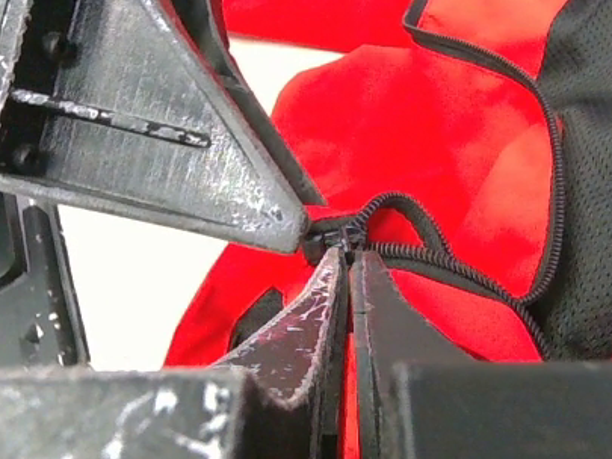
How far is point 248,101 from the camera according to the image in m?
0.194

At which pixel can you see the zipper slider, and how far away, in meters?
[339, 230], 0.175 meters

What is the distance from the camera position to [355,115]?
28.7cm

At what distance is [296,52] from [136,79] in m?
0.216

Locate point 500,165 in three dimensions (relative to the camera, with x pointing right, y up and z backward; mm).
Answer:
(71, 23, -210)

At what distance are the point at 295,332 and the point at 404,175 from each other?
17.4cm

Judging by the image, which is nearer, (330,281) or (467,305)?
(330,281)

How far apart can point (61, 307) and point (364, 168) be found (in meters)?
0.167

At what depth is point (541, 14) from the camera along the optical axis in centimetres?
23.4

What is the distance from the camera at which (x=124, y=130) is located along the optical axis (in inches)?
6.25

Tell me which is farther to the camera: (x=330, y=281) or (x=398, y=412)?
(x=330, y=281)

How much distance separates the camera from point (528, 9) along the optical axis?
0.781 feet

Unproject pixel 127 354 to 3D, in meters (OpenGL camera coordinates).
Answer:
(-0.081, -0.057, -0.286)

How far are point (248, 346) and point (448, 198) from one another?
0.164 metres

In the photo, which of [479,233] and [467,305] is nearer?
[467,305]

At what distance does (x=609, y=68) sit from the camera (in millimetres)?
208

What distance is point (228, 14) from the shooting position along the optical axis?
14.52 inches

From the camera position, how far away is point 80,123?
0.160m
